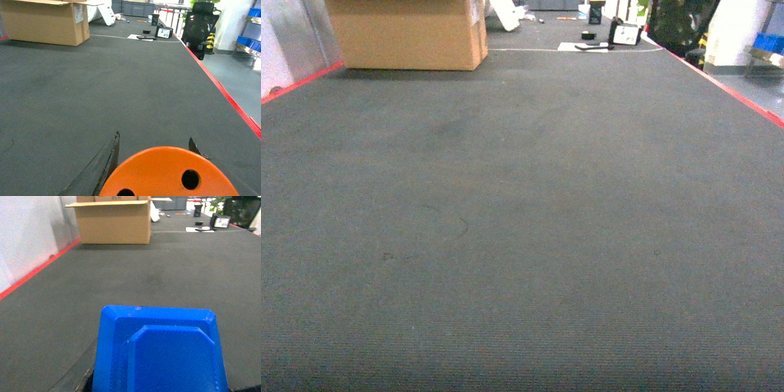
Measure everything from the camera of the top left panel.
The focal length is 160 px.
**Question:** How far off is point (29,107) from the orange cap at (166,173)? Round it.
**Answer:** Somewhere around 0.57 m.

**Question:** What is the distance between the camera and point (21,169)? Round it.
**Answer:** The depth is 0.34 m.

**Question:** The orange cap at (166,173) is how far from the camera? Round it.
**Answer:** It's 0.06 m away.

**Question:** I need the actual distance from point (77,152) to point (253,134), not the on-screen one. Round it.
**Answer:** Straight line: 0.50 m.

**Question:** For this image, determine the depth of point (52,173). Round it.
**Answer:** The depth is 0.34 m.

